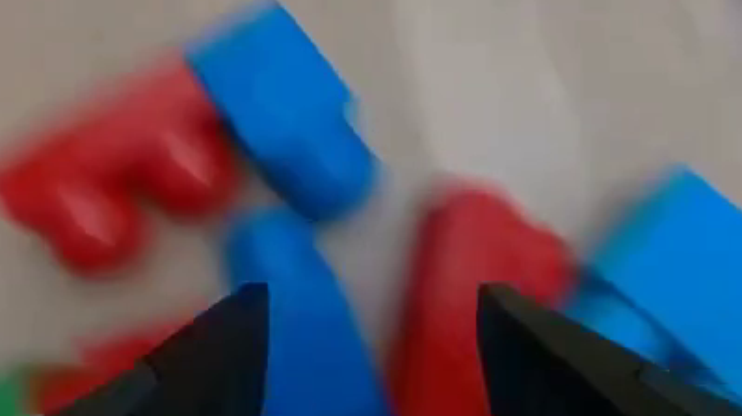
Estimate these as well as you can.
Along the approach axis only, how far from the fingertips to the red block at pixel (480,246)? Something like 45 mm.
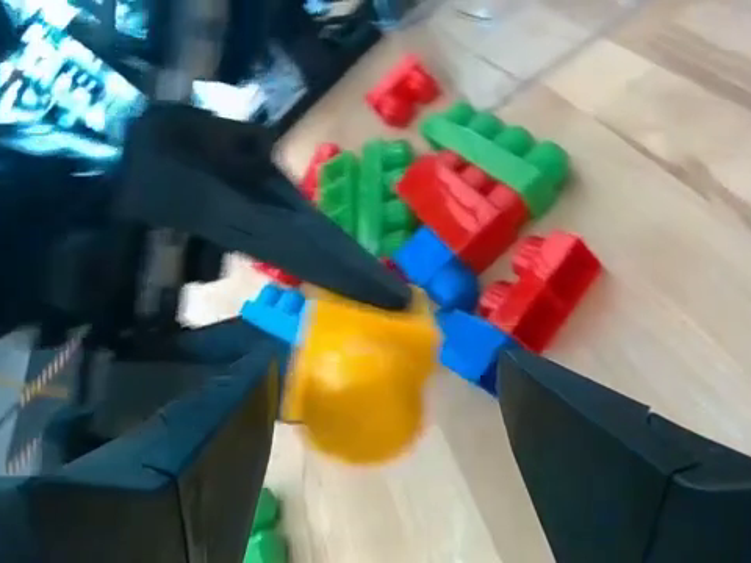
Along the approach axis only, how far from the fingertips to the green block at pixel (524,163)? Something like 227 mm.
